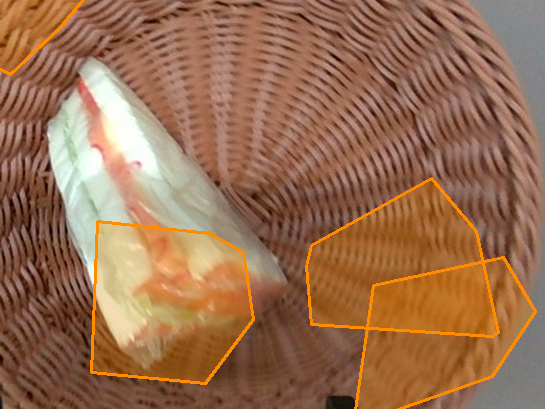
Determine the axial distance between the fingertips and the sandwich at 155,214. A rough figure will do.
about 5 centimetres
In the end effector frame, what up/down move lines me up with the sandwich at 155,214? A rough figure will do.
up 5 centimetres
